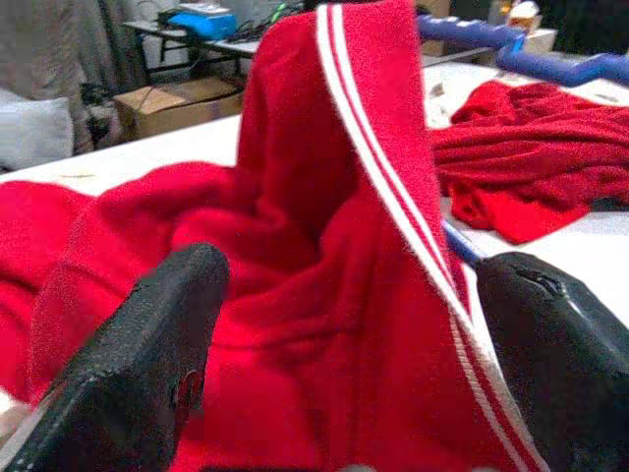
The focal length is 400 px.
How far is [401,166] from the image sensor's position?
4.19 inches

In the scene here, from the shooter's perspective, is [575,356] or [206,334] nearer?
[575,356]

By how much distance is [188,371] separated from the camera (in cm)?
7.3

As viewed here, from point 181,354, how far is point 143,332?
0.036 ft

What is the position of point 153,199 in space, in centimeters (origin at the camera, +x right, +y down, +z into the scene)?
(-7.8, -1.7, 19.2)

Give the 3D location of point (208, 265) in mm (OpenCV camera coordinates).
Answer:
(-23, 7, 87)

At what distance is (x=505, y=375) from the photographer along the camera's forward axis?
0.084 m

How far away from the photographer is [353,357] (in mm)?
150

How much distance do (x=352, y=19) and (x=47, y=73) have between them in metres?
1.182

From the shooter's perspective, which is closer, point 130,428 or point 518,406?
point 130,428

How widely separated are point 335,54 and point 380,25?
24mm

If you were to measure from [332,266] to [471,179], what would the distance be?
0.338 m

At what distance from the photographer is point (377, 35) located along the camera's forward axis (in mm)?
135

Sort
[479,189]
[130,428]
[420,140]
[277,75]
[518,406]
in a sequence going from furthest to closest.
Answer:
[479,189]
[277,75]
[420,140]
[518,406]
[130,428]

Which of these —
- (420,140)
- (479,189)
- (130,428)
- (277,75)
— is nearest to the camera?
(130,428)

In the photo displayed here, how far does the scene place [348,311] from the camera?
156mm

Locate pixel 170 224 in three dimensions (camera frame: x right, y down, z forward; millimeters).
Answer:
(-72, -5, 198)

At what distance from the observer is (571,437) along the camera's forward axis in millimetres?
65

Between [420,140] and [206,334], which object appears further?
[420,140]

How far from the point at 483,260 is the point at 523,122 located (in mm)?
492

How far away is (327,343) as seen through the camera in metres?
0.159

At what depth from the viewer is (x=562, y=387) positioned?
0.220 ft

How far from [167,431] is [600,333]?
0.237 ft
